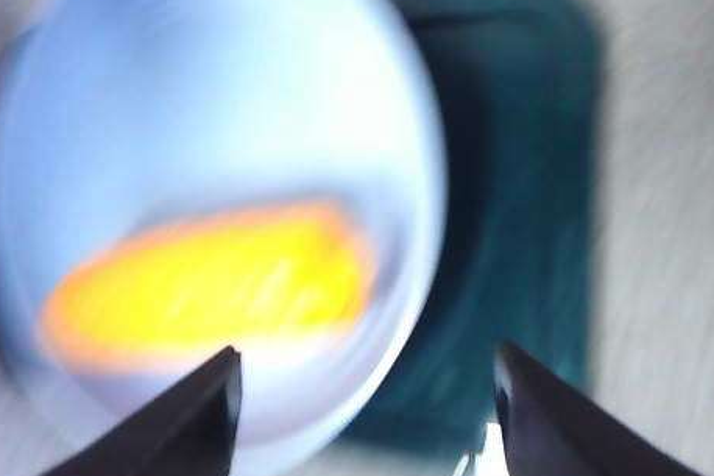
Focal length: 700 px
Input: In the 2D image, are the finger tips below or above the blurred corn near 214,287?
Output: Below
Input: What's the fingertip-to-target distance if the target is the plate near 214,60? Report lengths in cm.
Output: 18.2 cm
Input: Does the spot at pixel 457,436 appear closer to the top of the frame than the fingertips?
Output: No
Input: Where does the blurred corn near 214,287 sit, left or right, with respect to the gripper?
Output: Left
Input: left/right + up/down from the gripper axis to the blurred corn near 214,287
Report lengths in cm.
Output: 4.8 cm to the left / 3.4 cm down
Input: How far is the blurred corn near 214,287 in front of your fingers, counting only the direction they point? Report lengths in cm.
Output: 9.1 cm
